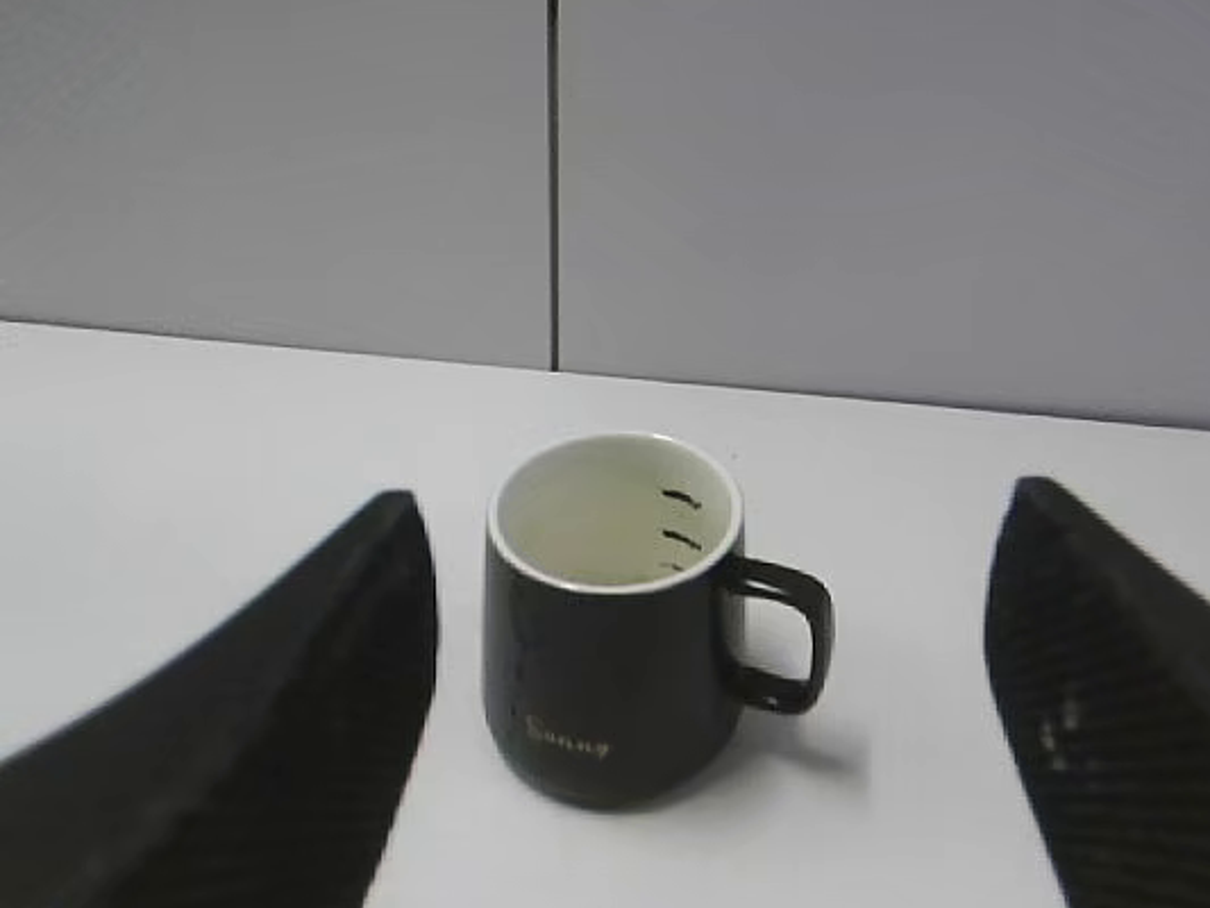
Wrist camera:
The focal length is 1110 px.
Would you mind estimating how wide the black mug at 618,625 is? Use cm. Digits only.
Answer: 9.7
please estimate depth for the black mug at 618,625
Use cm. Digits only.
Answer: 31.8
